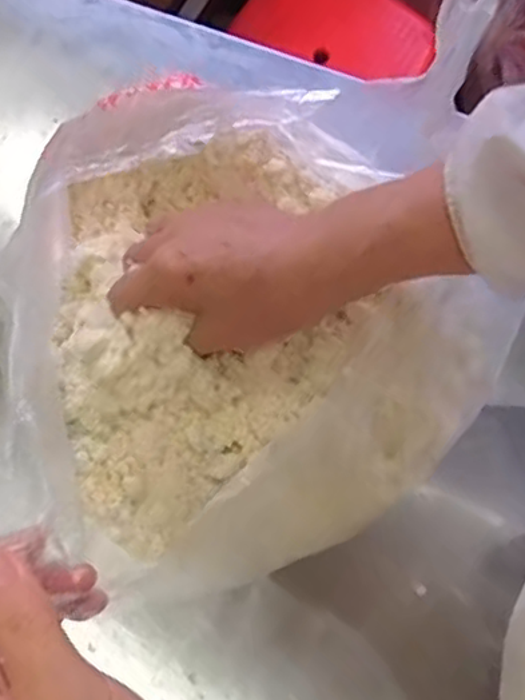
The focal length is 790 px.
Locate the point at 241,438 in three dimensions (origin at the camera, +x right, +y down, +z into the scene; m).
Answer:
(-0.012, 0.049, 0.449)

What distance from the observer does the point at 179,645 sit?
2.013 feet

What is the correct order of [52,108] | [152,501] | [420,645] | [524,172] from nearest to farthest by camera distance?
[524,172] < [152,501] < [420,645] < [52,108]

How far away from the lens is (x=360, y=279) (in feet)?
1.187

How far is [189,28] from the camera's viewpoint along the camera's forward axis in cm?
74.1

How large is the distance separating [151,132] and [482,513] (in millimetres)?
396

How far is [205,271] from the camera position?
383 mm

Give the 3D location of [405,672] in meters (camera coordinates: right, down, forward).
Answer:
(0.104, 0.232, 0.608)

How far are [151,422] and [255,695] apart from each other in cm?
27.9

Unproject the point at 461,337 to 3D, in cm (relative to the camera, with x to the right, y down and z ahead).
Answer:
(11.6, -0.8, 46.4)

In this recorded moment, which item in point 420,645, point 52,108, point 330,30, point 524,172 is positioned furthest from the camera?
point 330,30

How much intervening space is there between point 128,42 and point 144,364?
17.66 inches

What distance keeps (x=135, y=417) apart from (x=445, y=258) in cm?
19.0

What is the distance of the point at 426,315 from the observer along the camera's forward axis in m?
0.445

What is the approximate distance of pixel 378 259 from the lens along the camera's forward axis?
1.168 feet

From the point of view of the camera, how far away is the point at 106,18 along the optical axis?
747 mm

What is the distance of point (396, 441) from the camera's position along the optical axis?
0.451m

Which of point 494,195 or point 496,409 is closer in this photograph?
point 494,195

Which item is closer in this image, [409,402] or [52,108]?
[409,402]

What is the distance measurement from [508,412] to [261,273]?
1.161ft

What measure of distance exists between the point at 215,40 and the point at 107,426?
1.487ft

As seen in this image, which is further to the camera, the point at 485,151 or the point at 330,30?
the point at 330,30

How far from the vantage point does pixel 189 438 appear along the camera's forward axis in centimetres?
43.7
